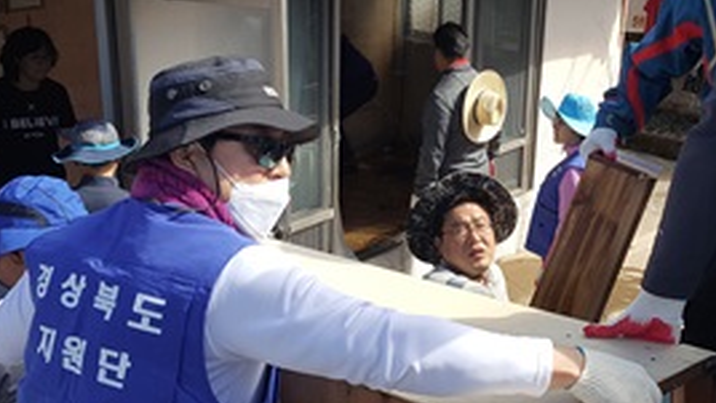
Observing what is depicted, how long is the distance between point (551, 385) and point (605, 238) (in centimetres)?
77

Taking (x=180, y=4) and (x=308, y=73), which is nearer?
(x=180, y=4)

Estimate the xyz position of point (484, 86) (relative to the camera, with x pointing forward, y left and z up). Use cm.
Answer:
(696, -76, 68)

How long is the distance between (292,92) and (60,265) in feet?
14.5

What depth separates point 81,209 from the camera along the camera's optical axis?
3.57 m

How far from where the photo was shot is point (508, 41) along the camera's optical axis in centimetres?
807

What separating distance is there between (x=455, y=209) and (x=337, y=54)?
9.92 ft

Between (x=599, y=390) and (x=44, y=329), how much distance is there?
1021 millimetres

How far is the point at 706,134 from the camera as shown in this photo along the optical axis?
2.53 m

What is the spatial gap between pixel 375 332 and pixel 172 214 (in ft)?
1.52

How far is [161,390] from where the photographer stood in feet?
6.77

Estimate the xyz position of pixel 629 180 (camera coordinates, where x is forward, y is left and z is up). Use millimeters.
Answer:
(2620, -612, 48)

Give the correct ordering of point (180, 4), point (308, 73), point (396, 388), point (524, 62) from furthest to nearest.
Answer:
point (524, 62) → point (308, 73) → point (180, 4) → point (396, 388)

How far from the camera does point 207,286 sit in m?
2.01

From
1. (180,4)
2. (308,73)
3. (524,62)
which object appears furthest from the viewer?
(524,62)

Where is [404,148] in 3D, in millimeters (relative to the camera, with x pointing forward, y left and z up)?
(10394, -418, 474)

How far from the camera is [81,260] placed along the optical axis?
217 centimetres

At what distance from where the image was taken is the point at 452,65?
7.10 m

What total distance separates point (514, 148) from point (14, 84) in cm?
366

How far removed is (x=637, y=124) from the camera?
3582 millimetres

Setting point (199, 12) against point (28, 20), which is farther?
point (28, 20)

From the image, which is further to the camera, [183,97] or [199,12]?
[199,12]

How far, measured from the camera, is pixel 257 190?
2.35 m
